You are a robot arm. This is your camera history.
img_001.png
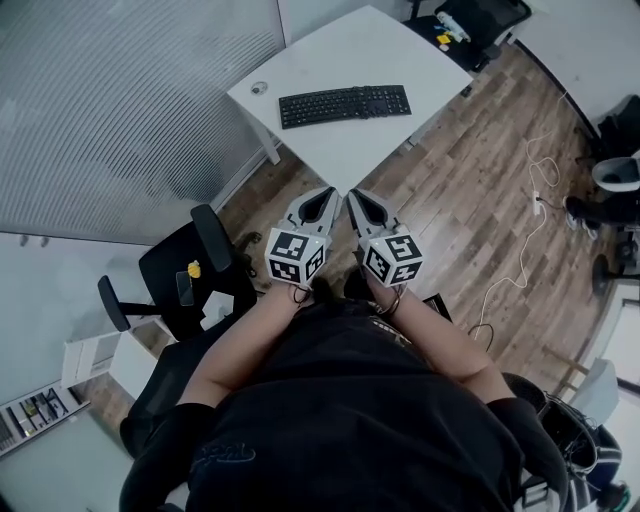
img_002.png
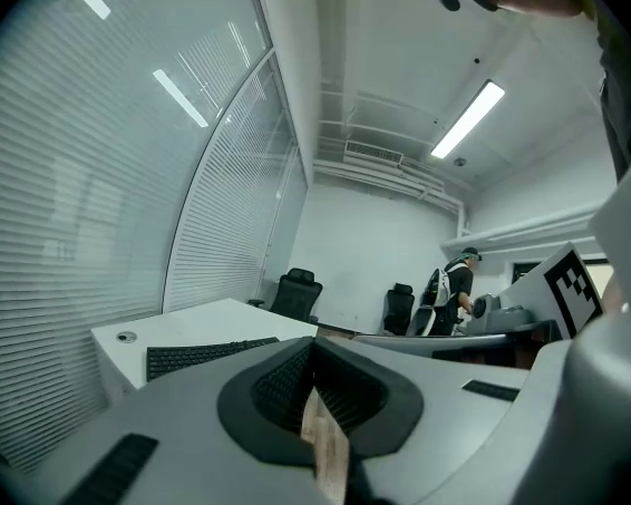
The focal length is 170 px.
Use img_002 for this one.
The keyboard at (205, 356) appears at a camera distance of fourteen inches.
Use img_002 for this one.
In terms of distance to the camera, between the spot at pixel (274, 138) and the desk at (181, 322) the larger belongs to the spot at pixel (274, 138).
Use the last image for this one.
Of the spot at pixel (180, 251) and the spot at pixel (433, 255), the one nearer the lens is the spot at pixel (180, 251).
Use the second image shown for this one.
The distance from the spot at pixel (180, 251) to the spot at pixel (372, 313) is one hundred twelve inches.
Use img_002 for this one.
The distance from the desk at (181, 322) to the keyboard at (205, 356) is ten inches.
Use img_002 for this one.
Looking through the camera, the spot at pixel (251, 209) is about forty-five inches away.
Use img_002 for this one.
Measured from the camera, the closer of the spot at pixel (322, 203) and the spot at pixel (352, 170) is the spot at pixel (352, 170).
